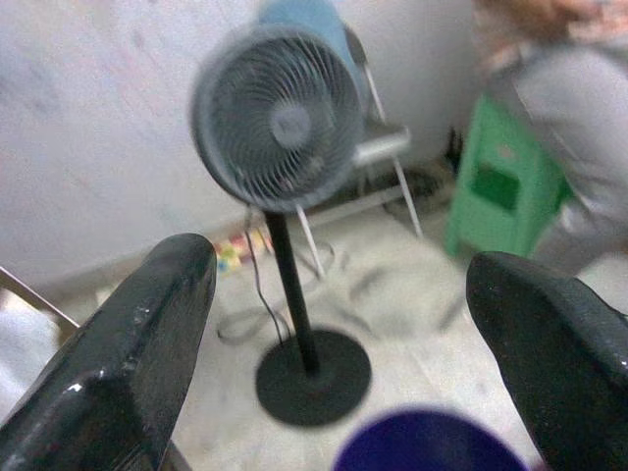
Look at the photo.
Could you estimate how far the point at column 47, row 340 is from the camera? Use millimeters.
237
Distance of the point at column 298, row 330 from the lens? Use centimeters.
89.3
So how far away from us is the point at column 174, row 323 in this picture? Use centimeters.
7.1
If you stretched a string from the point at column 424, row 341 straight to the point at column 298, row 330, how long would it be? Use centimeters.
35.9
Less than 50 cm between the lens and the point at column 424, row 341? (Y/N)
N
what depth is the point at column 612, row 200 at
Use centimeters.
72.5
